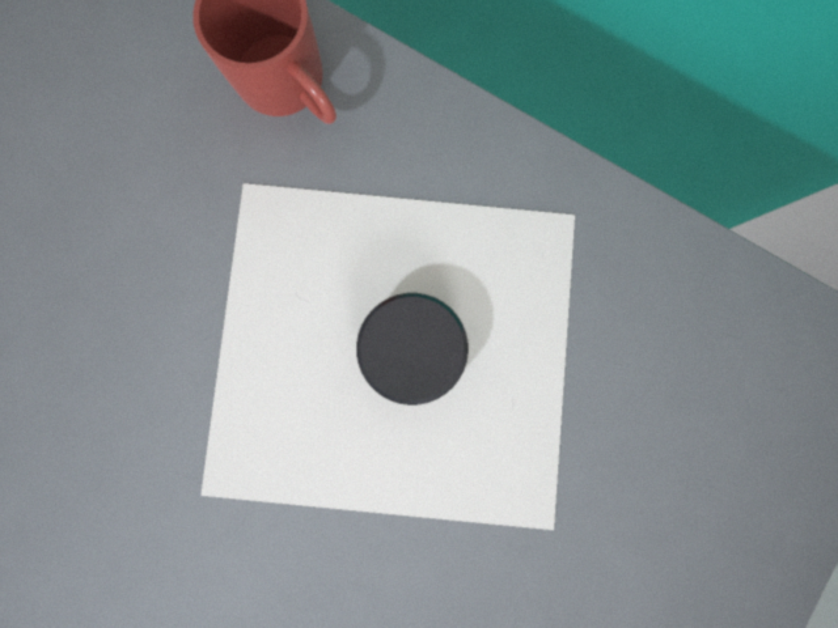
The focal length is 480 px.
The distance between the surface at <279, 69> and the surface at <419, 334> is 21.8 cm.
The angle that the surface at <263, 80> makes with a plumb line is 1°.
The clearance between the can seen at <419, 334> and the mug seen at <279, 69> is 14.4 cm.
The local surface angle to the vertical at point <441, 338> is 90°.
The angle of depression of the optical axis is 85°.
